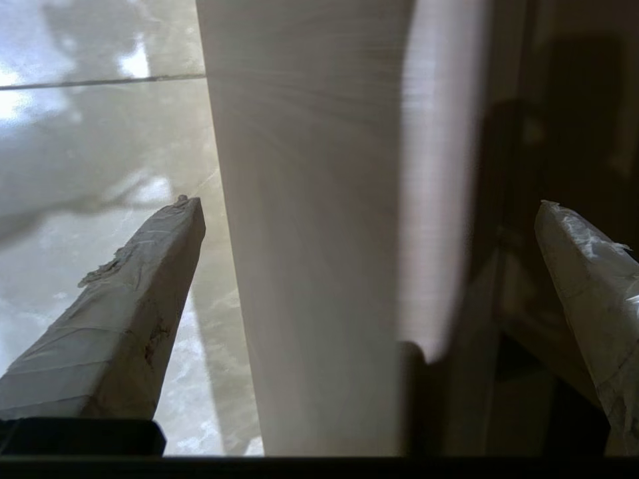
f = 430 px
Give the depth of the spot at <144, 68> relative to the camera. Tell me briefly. The spot at <144, 68> sits about 42.2 cm away.
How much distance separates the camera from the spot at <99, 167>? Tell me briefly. Looks like 44.2 cm.
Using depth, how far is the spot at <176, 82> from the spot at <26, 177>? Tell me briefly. Roughly 17.1 cm.
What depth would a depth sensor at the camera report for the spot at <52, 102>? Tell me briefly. Roughly 41.2 cm.
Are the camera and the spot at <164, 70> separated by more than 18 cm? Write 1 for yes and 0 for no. 1
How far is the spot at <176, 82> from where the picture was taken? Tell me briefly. It's roughly 43.4 cm from the lens.
